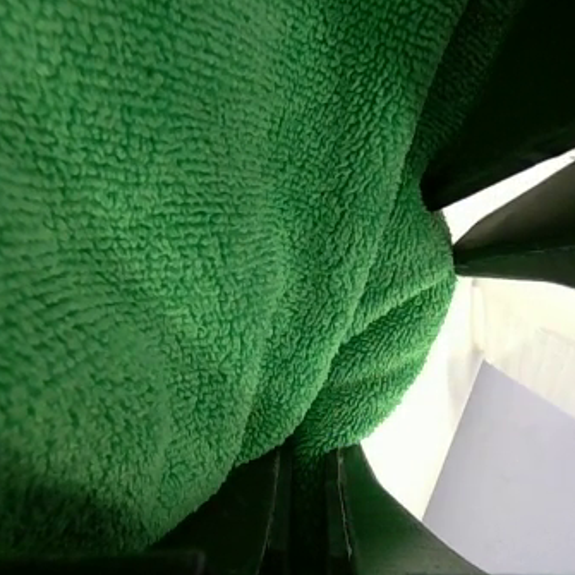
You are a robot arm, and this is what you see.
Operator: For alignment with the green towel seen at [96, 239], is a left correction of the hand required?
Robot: yes
